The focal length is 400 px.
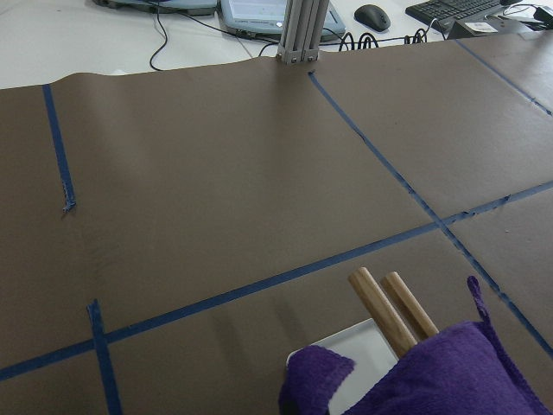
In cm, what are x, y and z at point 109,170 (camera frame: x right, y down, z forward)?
(-19.9, -4.6, 47.7)

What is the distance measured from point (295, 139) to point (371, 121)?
5.50 inches

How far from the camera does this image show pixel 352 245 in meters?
0.460

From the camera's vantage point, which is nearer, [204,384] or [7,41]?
[204,384]

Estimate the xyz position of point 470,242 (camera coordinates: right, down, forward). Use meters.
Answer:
(0.235, 0.040, 0.489)

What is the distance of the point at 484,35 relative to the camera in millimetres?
1008

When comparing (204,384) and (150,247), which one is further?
(150,247)

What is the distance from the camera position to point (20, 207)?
424mm

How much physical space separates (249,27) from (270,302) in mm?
734

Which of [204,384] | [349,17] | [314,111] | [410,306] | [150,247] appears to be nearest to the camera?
[410,306]

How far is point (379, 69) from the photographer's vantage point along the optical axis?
733 millimetres

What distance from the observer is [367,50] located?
774 millimetres

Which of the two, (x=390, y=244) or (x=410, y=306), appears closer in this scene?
(x=410, y=306)

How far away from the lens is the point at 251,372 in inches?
13.84

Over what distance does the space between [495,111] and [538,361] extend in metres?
0.456

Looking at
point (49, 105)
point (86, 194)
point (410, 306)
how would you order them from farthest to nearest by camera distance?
1. point (49, 105)
2. point (86, 194)
3. point (410, 306)

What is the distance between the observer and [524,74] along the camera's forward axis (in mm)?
811

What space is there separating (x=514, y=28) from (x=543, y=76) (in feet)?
1.117

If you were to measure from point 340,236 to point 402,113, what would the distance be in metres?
0.292

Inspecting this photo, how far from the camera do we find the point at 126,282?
388 mm

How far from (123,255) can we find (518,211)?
19.64 inches

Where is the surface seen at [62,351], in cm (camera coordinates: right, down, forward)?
(-18.1, 12.0, 33.8)

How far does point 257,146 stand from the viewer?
1.788 feet
